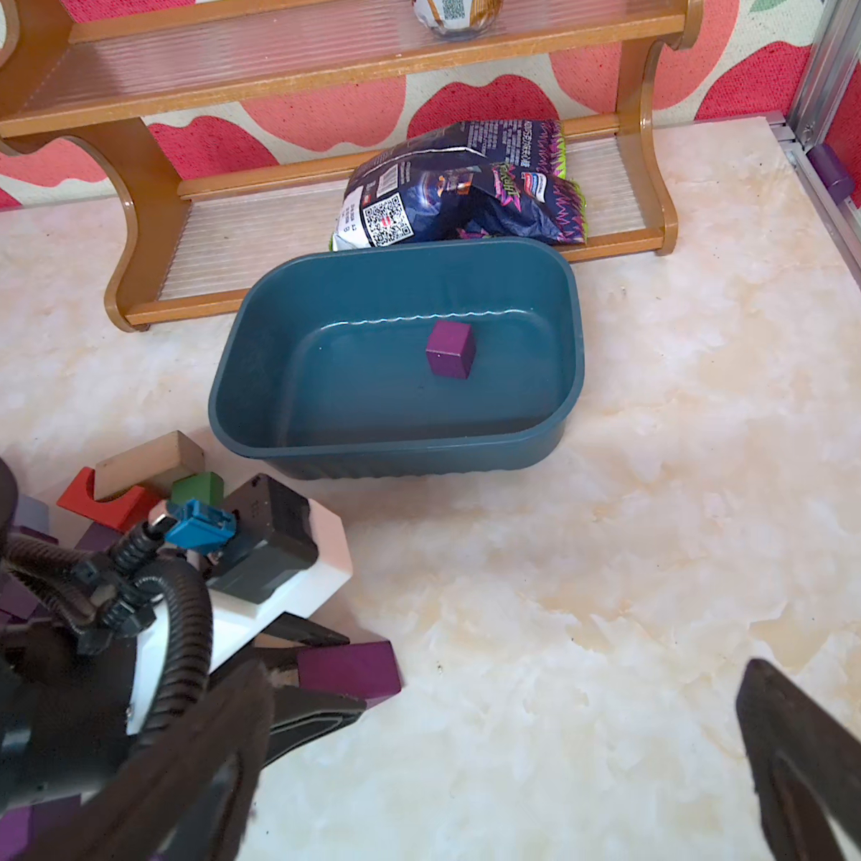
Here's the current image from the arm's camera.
Operator: Are you pointing at the purple brick at column 450, row 351 closely enough that the miss is under 3 cm? Write 1 for yes and 0 for no.
Robot: 0
Operator: Sideways distance, fingertips to the teal storage bin at column 331, row 402?
Robot: 13.7 cm left
Operator: Measured only along the gripper's pointing direction, how far away from the fingertips is the purple brick at column 450, row 351?
Robot: 28.0 cm
Operator: Along the gripper's forward direction, how far do the fingertips have left to the teal storage bin at column 331, row 402?
Robot: 28.4 cm
